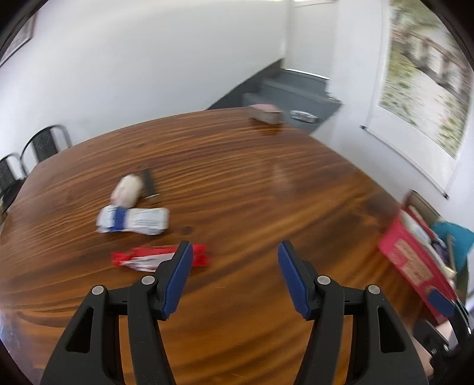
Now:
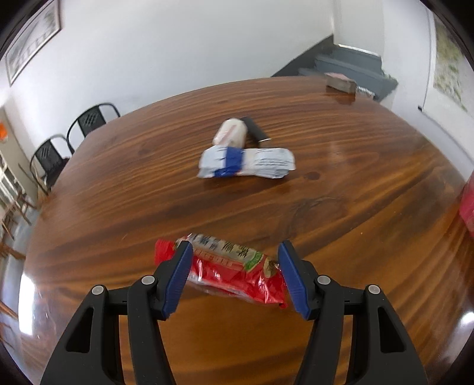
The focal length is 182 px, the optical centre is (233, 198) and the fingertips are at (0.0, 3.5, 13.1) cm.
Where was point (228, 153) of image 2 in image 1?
[116, 213]
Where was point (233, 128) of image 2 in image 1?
[126, 187]
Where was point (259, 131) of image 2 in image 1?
[152, 186]
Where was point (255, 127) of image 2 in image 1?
[149, 181]
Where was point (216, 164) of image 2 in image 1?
[107, 223]
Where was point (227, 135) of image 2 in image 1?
[120, 194]
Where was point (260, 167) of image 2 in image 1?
[137, 226]
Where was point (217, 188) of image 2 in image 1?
[113, 241]
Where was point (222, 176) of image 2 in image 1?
[114, 231]
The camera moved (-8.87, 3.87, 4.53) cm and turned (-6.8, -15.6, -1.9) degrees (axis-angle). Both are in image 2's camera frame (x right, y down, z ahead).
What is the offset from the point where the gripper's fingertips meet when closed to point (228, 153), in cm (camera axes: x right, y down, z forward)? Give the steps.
Match in image 1: (116, 213)
Lens distortion: too large to triangulate
Depth ≈ 19.2 cm
Right of the camera = (x - centre x) · depth / focal length = (228 - 233) · 19.2 / 182 = -0.5 cm
Down from the camera = (y - centre y) · depth / focal length = (153 - 198) · 19.2 / 182 = -4.7 cm
From the fingertips = (right, down, depth) - fingertips = (-0.5, -4.7, 19.2) - (0.0, 3.5, 13.1) = (-0.5, -8.2, 6.1) cm
Between the fingers? no
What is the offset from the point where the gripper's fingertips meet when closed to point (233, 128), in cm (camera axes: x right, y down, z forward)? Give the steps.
Match in image 1: (126, 187)
Lens distortion: too large to triangulate
Depth ≈ 22.4 cm
Right of the camera ≈ -0.1 cm
Down from the camera ≈ -9.0 cm
From the fingertips = (right, down, depth) - fingertips = (-0.1, -9.0, 22.4) - (0.0, 3.5, 13.1) = (-0.1, -12.5, 9.3) cm
Between the fingers? no
